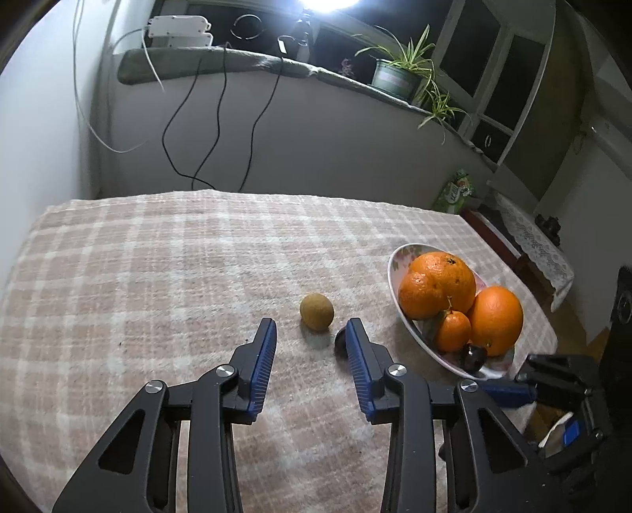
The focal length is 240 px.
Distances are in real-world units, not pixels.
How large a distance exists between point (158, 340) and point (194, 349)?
0.027m

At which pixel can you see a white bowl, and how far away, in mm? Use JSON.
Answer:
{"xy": [397, 263], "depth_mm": 234}

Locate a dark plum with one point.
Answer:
(341, 342)

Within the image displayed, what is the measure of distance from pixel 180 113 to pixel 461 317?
1.819 feet

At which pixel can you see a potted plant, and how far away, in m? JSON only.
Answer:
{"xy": [399, 71], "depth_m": 0.520}

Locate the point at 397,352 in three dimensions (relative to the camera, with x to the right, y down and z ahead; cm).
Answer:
(7.3, 7.7, 18.9)

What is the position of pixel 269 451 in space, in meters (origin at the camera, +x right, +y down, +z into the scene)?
(-0.025, 0.110, 0.108)

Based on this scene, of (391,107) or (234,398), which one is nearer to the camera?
(234,398)

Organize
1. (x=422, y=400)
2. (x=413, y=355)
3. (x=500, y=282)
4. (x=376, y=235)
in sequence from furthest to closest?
(x=500, y=282), (x=376, y=235), (x=413, y=355), (x=422, y=400)

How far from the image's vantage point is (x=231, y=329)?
0.163 metres

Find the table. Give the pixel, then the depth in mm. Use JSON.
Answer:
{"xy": [158, 276], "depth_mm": 170}

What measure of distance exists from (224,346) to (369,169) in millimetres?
683

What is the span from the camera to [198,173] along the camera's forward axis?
0.484m

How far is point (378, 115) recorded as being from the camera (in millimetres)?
561

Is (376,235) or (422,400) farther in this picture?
(376,235)

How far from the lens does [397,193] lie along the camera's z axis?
2.693 ft

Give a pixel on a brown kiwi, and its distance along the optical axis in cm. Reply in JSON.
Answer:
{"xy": [316, 312], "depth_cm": 17.6}

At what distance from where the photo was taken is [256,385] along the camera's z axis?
7.6 cm

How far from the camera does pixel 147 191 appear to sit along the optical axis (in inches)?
17.91

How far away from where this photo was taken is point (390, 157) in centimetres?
68.7

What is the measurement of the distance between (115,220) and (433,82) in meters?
0.760

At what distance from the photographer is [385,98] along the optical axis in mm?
528
